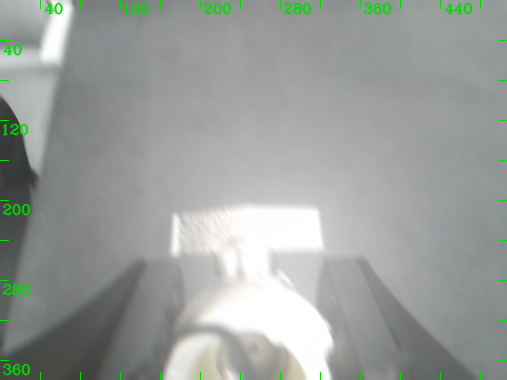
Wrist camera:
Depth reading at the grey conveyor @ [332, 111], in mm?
571
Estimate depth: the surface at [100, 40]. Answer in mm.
686
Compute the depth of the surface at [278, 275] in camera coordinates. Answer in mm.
117
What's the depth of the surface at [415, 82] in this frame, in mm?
594
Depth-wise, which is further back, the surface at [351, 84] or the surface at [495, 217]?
surface at [351, 84]
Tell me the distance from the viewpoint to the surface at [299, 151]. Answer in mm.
536
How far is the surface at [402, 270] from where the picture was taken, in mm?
443
